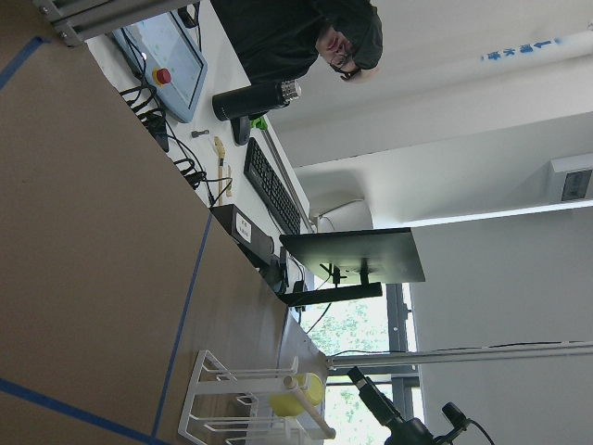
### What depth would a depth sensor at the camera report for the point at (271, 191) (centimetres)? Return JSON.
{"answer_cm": 137.9}

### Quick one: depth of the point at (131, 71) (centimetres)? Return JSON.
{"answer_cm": 80.3}

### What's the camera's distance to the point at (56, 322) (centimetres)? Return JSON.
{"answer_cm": 46.4}

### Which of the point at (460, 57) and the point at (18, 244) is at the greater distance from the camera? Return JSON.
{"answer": "point at (460, 57)"}

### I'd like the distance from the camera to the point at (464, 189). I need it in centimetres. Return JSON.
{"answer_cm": 254.1}

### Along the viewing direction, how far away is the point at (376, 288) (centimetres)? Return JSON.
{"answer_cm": 119.5}

